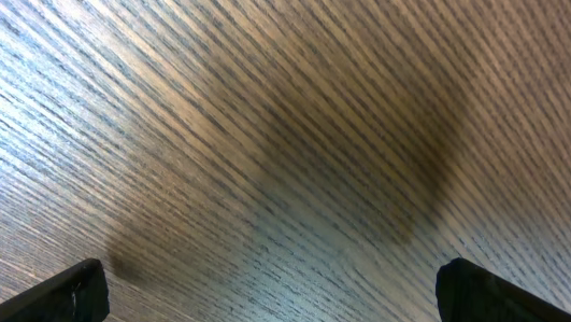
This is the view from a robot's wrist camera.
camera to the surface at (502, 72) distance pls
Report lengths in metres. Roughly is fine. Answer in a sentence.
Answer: The surface at (502, 72) sits 0.09 metres from the camera.
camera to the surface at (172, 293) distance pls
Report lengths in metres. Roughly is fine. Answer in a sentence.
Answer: The surface at (172, 293) sits 0.11 metres from the camera.
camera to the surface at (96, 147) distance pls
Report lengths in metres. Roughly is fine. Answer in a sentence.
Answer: The surface at (96, 147) sits 0.09 metres from the camera.
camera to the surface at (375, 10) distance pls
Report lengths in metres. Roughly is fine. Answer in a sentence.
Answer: The surface at (375, 10) sits 0.08 metres from the camera.
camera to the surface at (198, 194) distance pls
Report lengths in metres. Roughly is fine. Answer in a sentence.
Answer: The surface at (198, 194) sits 0.09 metres from the camera.
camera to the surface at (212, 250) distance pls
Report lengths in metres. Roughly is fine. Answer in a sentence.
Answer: The surface at (212, 250) sits 0.10 metres from the camera.
